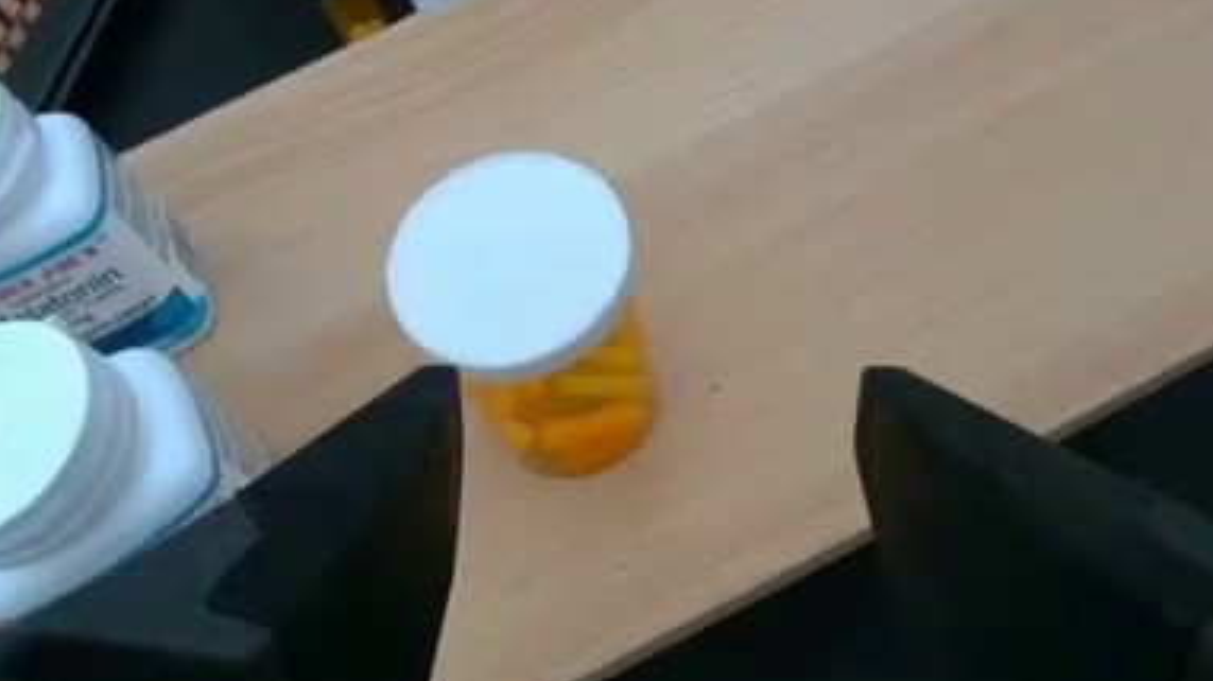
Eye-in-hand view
Question: Before I do anything, I need to know how wide the white cap seen at (510, 252) is. Use millimetres. Digits only.
Answer: 44

Question: What is the distance between the camera and the white cap seen at (510, 252) in millimetres? Digits only.
Answer: 184

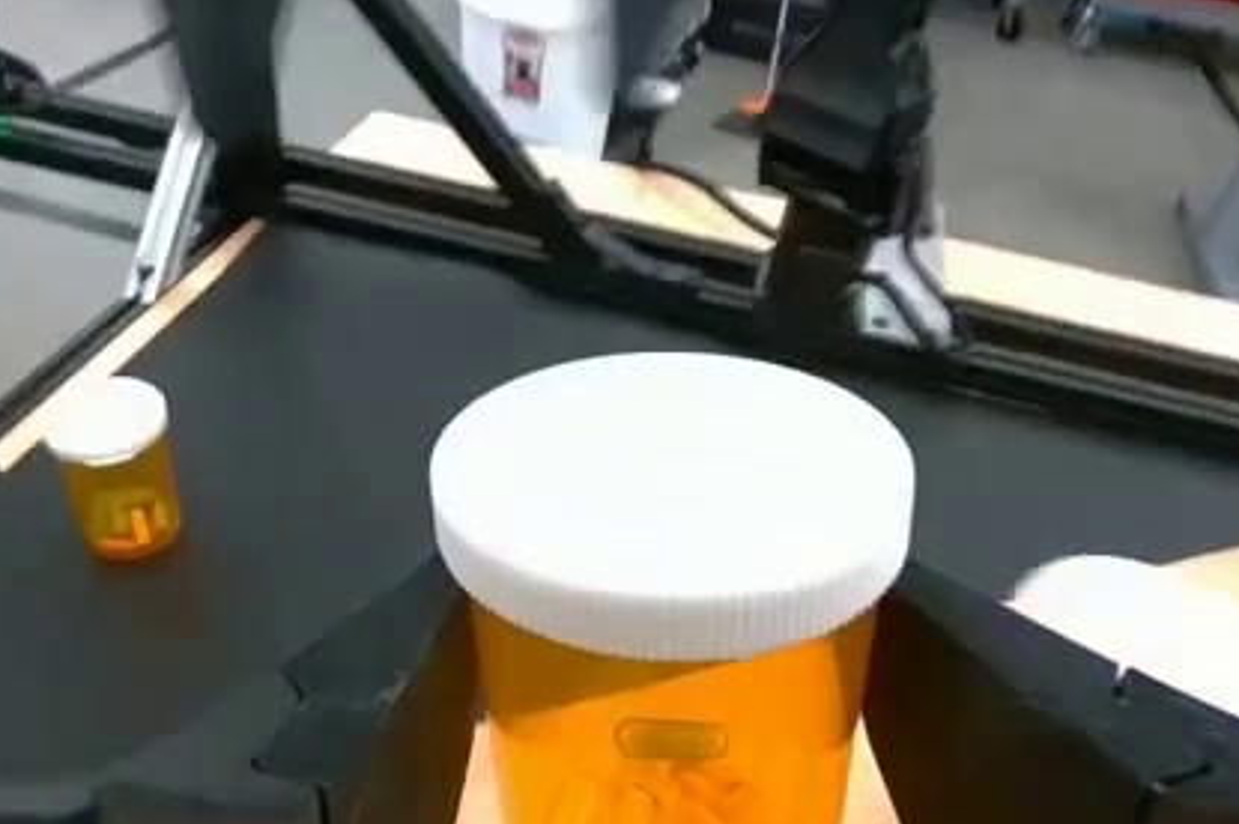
Question: What is the distance between the camera and the white cap seen at (670, 488) in millimetres? Digits only.
Answer: 91

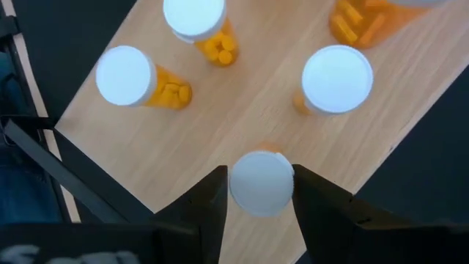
Question: What is the distance between the camera and the orange medicine bottle seen at (365, 20) in millimetres? Digits only.
Answer: 137

